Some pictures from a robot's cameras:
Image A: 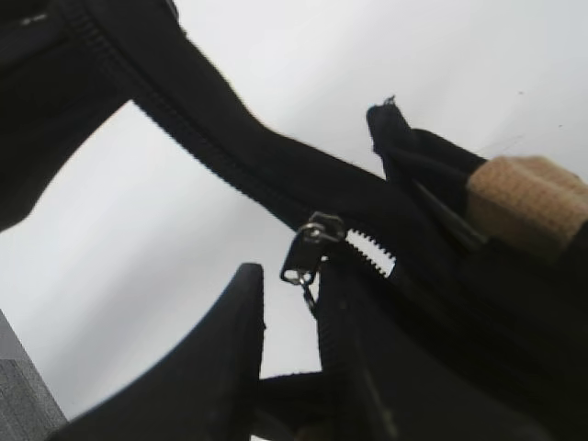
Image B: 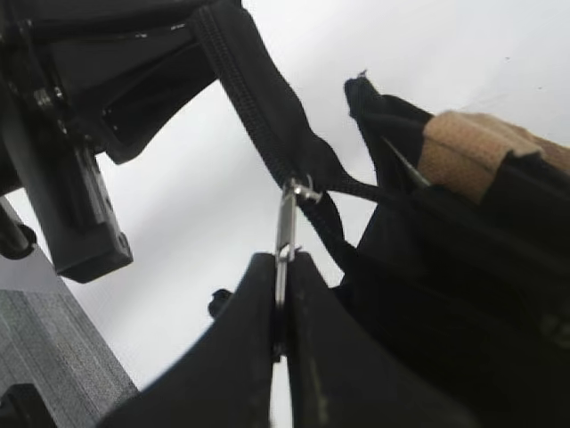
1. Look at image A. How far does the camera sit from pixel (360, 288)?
100 millimetres.
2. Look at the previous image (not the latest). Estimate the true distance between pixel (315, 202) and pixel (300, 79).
267 millimetres.
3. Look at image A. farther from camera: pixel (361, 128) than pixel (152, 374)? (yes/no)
Yes.
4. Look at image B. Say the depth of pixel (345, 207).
342 millimetres.
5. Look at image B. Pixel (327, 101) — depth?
369 millimetres.
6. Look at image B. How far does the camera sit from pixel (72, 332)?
1525 millimetres.
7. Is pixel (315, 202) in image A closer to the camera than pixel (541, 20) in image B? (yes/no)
Yes.
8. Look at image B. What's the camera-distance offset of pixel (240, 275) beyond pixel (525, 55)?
58 millimetres.
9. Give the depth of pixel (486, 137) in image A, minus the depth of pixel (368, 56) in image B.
-80 millimetres.
